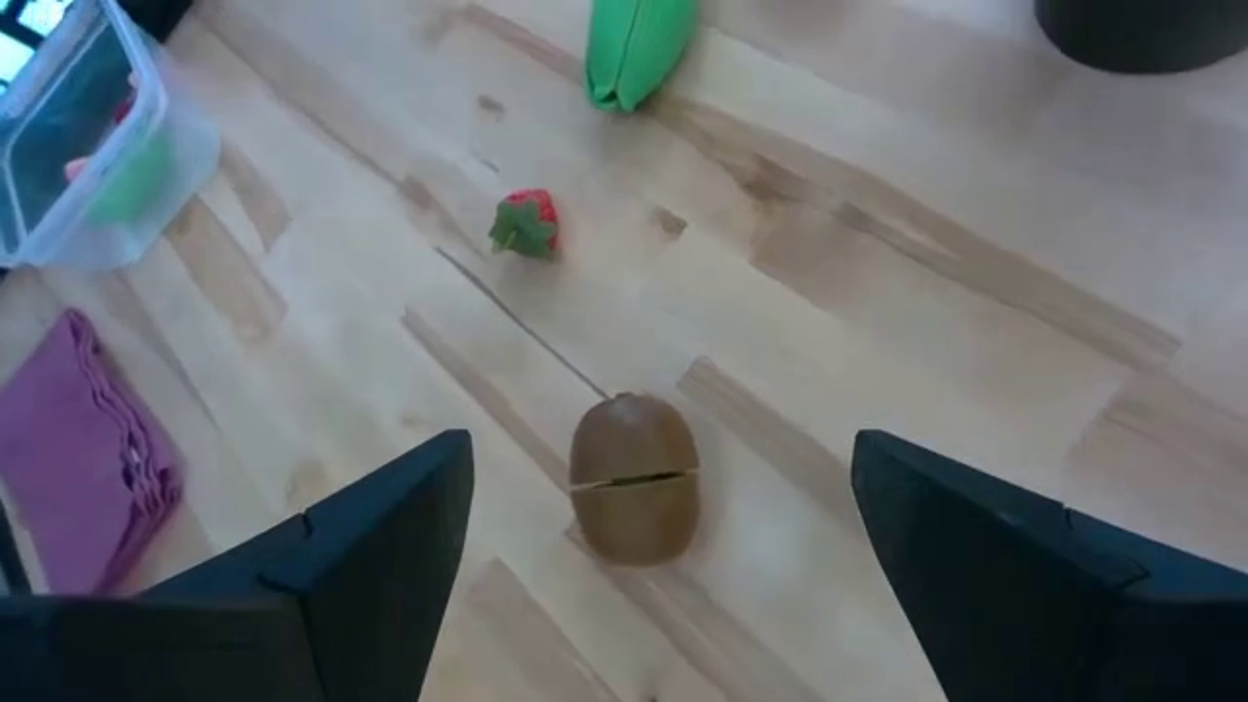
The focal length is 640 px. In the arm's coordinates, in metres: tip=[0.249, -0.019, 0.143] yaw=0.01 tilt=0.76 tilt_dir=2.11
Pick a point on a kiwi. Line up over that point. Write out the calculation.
Kiwi: pixel (632, 478)
Where the gripper would land: (822, 493)
Error right in the image ≈ -0.059 m
Error up in the image ≈ 0.005 m
Image right, in the arm's axes = (cos(yaw), sin(yaw)) = (cos(0.01), sin(0.01)) = (1.000, 0.010)
Image up, in the arm's axes = (-sin(yaw), cos(yaw)) = (-0.010, 1.000)
Move = error right × image right + error up × image up = -0.059 × (1.000, 0.010) + 0.005 × (-0.010, 1.000) = (-0.059, 0.004) m
Target = tip + move = (0.249, -0.019) + (-0.059, 0.004) = (0.190, -0.015) m
Length of the move = √((-0.059)² + 0.004²) = 0.059 m
Lined up to begin with (within 0.02 m)? 0.059 ≥ 0.02, so no
